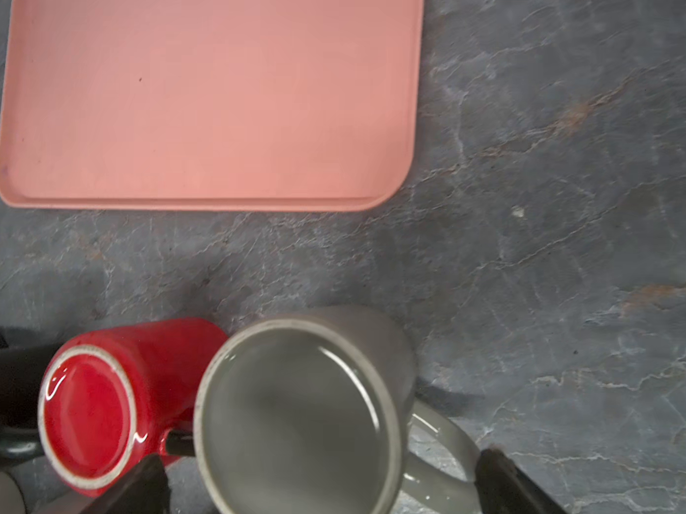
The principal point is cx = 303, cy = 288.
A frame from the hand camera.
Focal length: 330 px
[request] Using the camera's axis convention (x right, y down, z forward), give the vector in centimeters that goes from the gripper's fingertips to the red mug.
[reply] (-9.8, -0.5, 7.2)
